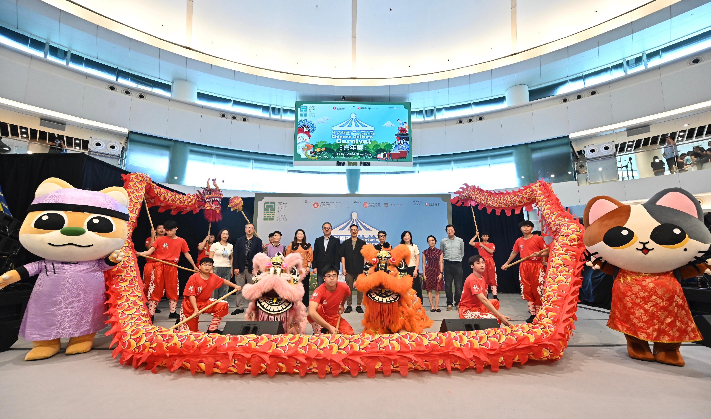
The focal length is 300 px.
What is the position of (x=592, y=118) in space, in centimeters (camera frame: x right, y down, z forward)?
(682, -261, 855)

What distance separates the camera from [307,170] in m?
10.2

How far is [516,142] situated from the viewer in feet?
30.5

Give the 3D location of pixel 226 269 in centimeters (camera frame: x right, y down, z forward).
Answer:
(-209, 97, 480)

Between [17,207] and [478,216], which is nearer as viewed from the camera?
[17,207]

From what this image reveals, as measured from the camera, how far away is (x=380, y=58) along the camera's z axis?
9.41m

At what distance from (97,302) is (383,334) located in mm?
2612

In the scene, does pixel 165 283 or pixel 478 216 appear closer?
pixel 165 283

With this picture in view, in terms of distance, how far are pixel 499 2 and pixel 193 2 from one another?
7923mm

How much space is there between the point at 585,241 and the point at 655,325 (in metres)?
0.79

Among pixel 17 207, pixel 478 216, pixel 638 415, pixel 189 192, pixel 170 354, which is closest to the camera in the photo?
pixel 638 415

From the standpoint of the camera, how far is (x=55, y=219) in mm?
2473

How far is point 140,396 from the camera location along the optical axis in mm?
1901

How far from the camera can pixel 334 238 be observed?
5.09 meters

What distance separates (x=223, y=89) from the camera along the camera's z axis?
9664 mm

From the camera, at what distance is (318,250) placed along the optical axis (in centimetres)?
513

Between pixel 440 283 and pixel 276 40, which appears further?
pixel 276 40

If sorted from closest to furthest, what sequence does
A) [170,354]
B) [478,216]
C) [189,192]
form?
[170,354] → [478,216] → [189,192]

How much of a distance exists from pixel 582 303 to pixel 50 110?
12.9 m

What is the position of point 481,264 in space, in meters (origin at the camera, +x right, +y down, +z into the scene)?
(1.41, 0.61, 3.31)

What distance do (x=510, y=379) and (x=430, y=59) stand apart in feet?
30.9

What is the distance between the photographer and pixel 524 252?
4.16 metres

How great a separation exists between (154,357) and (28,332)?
1.18 metres
